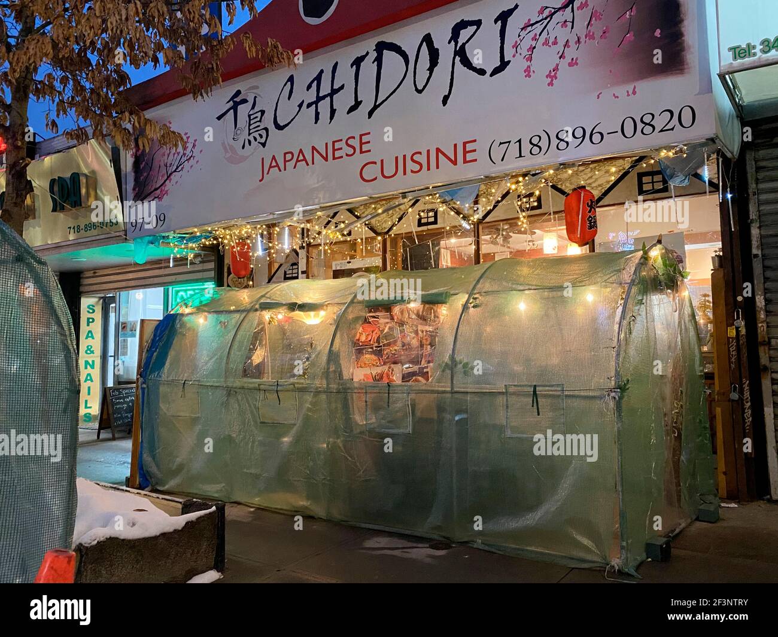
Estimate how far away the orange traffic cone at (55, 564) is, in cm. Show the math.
Endpoints: (35, 576), (75, 576)
Actual size ≈ 16.0 cm
Apparent size = 75 − 35 = 40 px
Focal length ≈ 610 px
Depth = focal length × actual size ÷ apparent size = 610 × 16.0 ÷ 40 = 244.0 cm
